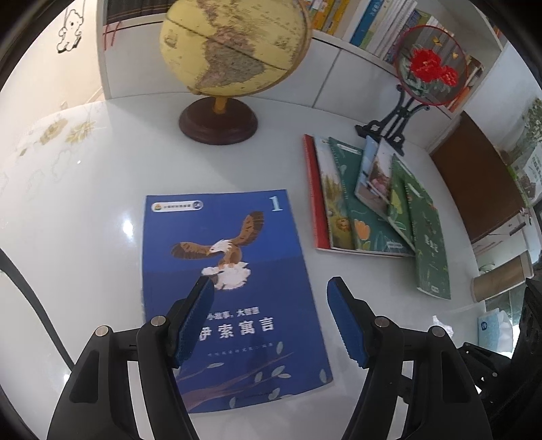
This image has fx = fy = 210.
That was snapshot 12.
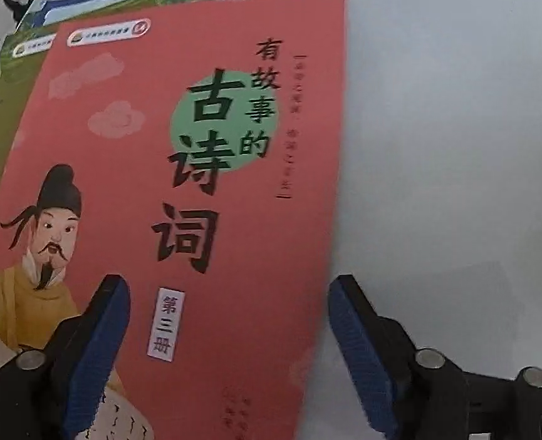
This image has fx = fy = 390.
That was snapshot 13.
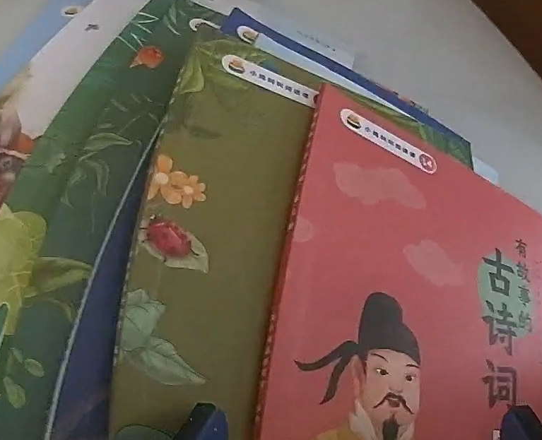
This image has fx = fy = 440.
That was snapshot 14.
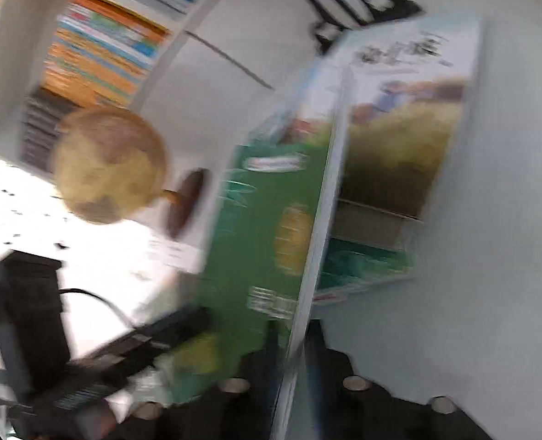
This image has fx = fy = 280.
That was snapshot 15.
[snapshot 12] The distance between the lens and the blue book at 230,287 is 18.4 centimeters.
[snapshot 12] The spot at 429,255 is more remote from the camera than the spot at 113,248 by 9.7 centimeters.
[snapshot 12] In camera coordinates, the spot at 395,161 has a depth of 36.6 centimeters.
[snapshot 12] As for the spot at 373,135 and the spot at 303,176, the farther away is the spot at 373,135.
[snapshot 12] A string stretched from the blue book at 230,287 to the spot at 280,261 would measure 5.7 centimeters.
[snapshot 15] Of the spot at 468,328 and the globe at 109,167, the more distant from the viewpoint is the globe at 109,167.
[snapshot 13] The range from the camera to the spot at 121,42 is 17.2 centimeters.
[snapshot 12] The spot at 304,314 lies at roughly 18.9 centimeters from the camera.
